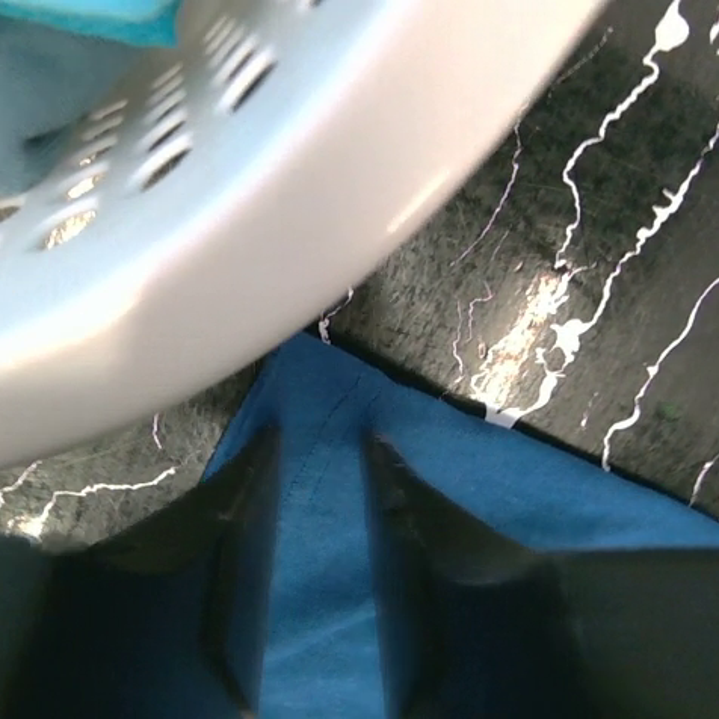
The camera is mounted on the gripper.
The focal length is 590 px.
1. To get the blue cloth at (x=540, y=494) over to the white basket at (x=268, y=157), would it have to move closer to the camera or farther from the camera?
closer
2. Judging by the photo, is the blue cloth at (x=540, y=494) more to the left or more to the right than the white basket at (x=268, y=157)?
right
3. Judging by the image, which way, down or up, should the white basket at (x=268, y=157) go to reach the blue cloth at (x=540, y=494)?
down
